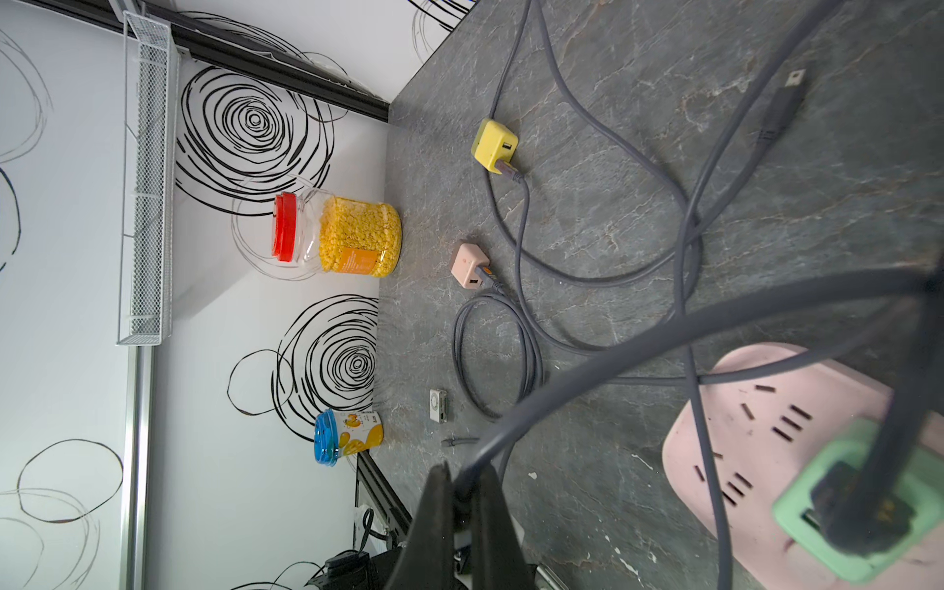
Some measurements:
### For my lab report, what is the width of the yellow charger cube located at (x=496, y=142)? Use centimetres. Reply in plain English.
To fit around the yellow charger cube located at (x=496, y=142), the fingers should spread 4.7 cm.

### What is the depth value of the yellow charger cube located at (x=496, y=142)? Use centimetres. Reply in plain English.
The distance between the lens and the yellow charger cube located at (x=496, y=142) is 35.0 cm.

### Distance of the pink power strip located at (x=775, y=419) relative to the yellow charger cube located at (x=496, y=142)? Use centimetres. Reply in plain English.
The distance from the yellow charger cube located at (x=496, y=142) to the pink power strip located at (x=775, y=419) is 30.4 cm.

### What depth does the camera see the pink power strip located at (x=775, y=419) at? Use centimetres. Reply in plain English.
Measured from the camera, the pink power strip located at (x=775, y=419) is 15.4 cm away.

